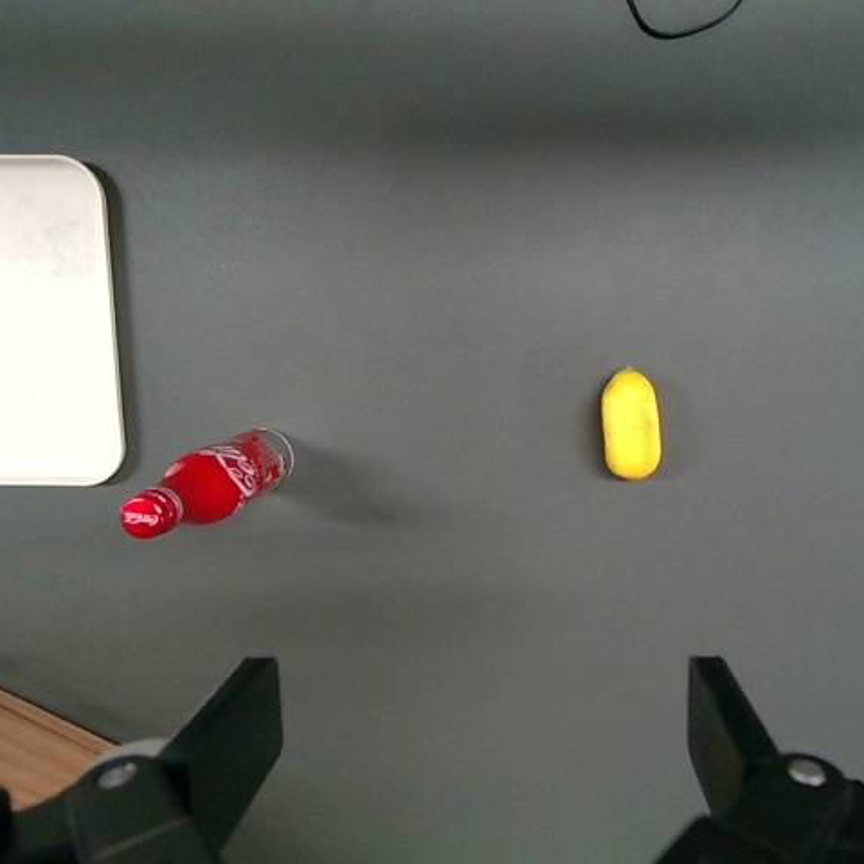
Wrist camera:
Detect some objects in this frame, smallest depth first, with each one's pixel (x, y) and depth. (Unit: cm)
red coca-cola bottle: [209, 483]; 45.9 cm
yellow toy fruit: [629, 402]; 53.2 cm

